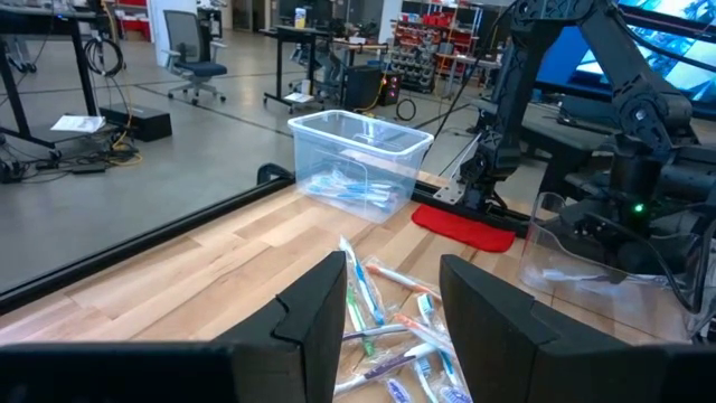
Relative to my gripper, is the toothbrush located at 423,348 on the left or the right?

Should be right.

Moving forward 450 millimetres along where it's aimed, does the hand stay short of the toothbrush located at 423,348? True or false?

false

In camera terms, does the TCP go up or down to point at the toothbrush located at 423,348?

Go down to aim at the toothbrush located at 423,348.

